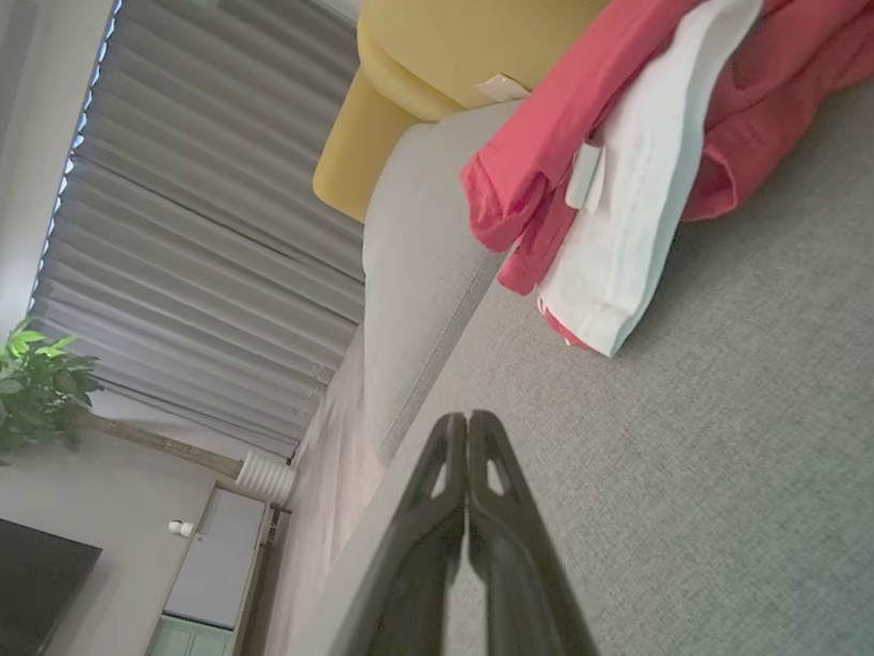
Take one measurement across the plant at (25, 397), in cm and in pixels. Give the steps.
Physical size ≈ 79.8 cm
Edges: (2, 465), (46, 336)
Size in pixels = √((46 − 2)² + (465 − 336)²) = 136 px
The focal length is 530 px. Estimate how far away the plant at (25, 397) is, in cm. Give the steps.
Distance from the camera = focal length × physical size / size in pixels = 530 × 79.8 / 136 = 311.0 cm
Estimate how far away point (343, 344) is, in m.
4.025
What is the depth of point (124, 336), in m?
3.768
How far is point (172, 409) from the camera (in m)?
4.052
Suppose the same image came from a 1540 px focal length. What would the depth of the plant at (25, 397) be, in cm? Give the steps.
Distance from the camera = focal length × physical size / size in pixels = 1540 × 79.8 / 136 = 903.6 cm
